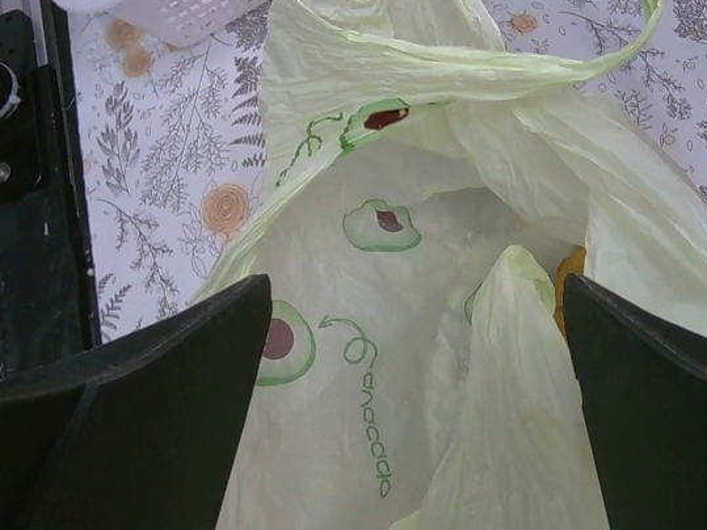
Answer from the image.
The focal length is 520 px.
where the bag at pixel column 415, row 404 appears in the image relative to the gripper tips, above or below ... below
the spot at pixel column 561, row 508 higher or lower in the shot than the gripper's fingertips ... lower
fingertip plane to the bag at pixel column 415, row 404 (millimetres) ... 41
